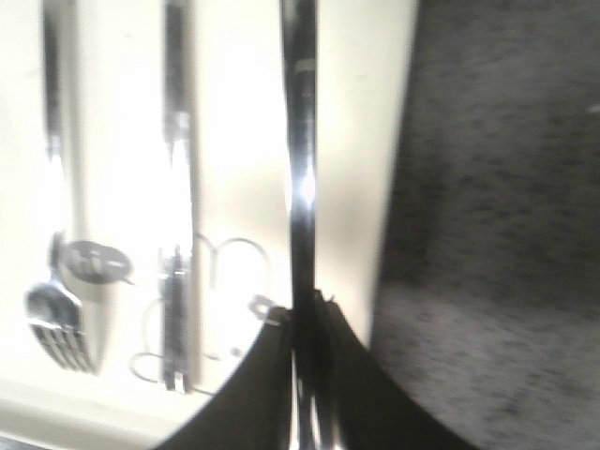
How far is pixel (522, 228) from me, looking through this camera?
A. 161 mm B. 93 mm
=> A.
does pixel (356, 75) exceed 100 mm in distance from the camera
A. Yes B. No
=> A.
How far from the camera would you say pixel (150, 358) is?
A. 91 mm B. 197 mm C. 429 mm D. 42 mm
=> B.
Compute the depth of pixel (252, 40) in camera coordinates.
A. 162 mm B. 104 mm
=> A.
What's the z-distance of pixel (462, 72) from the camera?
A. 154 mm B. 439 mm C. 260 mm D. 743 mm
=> A.
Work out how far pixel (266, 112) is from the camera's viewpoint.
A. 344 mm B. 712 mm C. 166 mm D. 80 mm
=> C.
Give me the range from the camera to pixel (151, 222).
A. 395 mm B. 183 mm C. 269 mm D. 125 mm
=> B.
